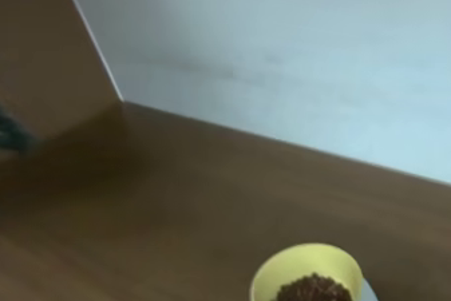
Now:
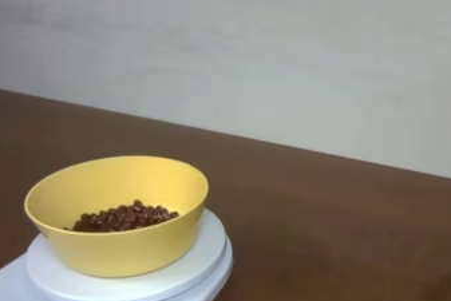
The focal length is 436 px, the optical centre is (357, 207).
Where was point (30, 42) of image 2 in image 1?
[230, 91]
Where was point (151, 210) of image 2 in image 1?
[324, 282]
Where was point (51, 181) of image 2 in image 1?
[263, 273]
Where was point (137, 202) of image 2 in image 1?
[314, 274]
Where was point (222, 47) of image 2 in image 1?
[373, 99]
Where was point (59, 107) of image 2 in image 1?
[252, 141]
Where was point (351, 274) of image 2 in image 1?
out of view
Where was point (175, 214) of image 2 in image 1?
[340, 286]
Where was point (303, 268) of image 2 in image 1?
out of view
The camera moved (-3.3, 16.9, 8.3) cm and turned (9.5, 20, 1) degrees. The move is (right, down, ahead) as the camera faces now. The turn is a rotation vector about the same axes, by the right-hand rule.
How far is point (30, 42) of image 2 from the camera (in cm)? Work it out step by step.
In image 1: (230, 91)
Lens distortion: too large to triangulate
Estimated depth ≈ 67.1 cm
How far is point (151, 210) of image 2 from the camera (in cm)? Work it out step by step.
In image 1: (324, 282)
Lens distortion: small
Without the rotation = (324, 282) rotated by (-9.5, -20, -1) degrees = (156, 374)
Disparity in y = 374 - 210 = 164 px
Pixels from centre = 374 - 207 = 167 px
Depth = (focal length * move down - pixels from centre * move ahead) / disparity = (436 * 16.9 - 167 * 8.3) / 164 = (7368.4 - 1386.1) / 164 = 5982.3 / 164 = 36.5 cm
